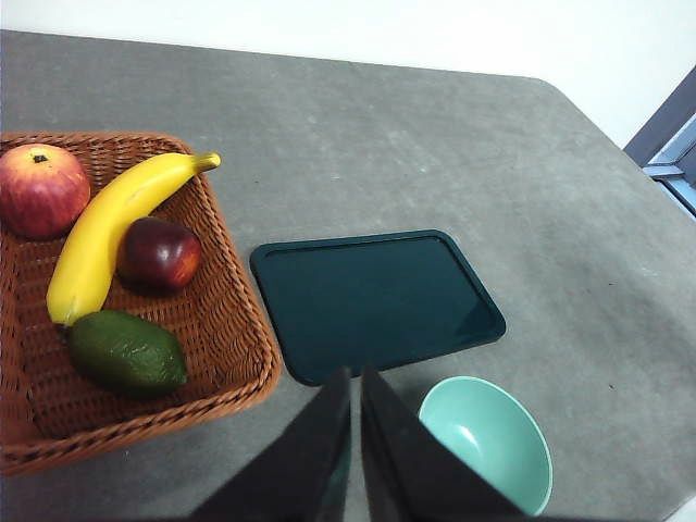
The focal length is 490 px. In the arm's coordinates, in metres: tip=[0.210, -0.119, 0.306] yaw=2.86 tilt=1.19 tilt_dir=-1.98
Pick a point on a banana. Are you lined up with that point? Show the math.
Banana: at (81, 282)
Spot straight below the gripper: below the picture
Offset right in the picture ≈ -0.151 m
Offset up in the picture ≈ 0.198 m
Picture right, in the arm's axes = (cos(yaw), sin(yaw)) = (cos(2.86), sin(2.86)) = (-0.961, 0.278)
Picture up, in the arm's axes = (-sin(yaw), cos(yaw)) = (-0.278, -0.961)
Move = offset right × picture right + offset up × picture up = -0.151 × (-0.961, 0.278) + 0.198 × (-0.278, -0.961) = (0.090, -0.232) m
Goal = tip + move = (0.210, -0.119) + (0.090, -0.232) = (0.300, -0.351) m
Length of the move = √(0.090² + (-0.232)²) = 0.249 m
Lined up (within 0.02 m)? 0.249 ≥ 0.02, so no
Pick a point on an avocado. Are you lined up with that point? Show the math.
Avocado: at (122, 350)
Spot straight below the gripper: below the picture
Offset right in the picture ≈ -0.102 m
Offset up in the picture ≈ 0.140 m
Picture right, in the arm's axes = (cos(yaw), sin(yaw)) = (cos(2.86), sin(2.86)) = (-0.961, 0.278)
Picture up, in the arm's axes = (-sin(yaw), cos(yaw)) = (-0.278, -0.961)
Move = offset right × picture right + offset up × picture up = -0.102 × (-0.961, 0.278) + 0.140 × (-0.278, -0.961) = (0.059, -0.163) m
Goal = tip + move = (0.210, -0.119) + (0.059, -0.163) = (0.269, -0.282) m
Length of the move = √(0.059² + (-0.163)²) = 0.173 m
Lined up (within 0.02 m)? 0.173 ≥ 0.02, so no
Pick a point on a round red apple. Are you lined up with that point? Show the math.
Round red apple: at (45, 184)
Spot straight below the gripper: below the picture
Offset right in the picture ≈ -0.196 m
Offset up in the picture ≈ 0.257 m
Picture right, in the arm's axes = (cos(yaw), sin(yaw)) = (cos(2.86), sin(2.86)) = (-0.961, 0.278)
Picture up, in the arm's axes = (-sin(yaw), cos(yaw)) = (-0.278, -0.961)
Move = offset right × picture right + offset up × picture up = -0.196 × (-0.961, 0.278) + 0.257 × (-0.278, -0.961) = (0.117, -0.301) m
Goal = tip + move = (0.210, -0.119) + (0.117, -0.301) = (0.327, -0.420) m
Length of the move = √(0.117² + (-0.301)²) = 0.323 m
Lined up (within 0.02 m)? 0.323 ≥ 0.02, so no
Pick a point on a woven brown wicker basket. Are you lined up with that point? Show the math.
Woven brown wicker basket: at (59, 419)
Spot straight below the gripper: below the picture
Offset right in the picture ≈ -0.135 m
Offset up in the picture ≈ 0.109 m
Picture right, in the arm's axes = (cos(yaw), sin(yaw)) = (cos(2.86), sin(2.86)) = (-0.961, 0.278)
Picture up, in the arm's axes = (-sin(yaw), cos(yaw)) = (-0.278, -0.961)
Move = offset right × picture right + offset up × picture up = -0.135 × (-0.961, 0.278) + 0.109 × (-0.278, -0.961) = (0.099, -0.142) m
Goal = tip + move = (0.210, -0.119) + (0.099, -0.142) = (0.309, -0.261) m
Length of the move = √(0.099² + (-0.142)²) = 0.173 m
Lined up (within 0.02 m)? 0.173 ≥ 0.02, so no
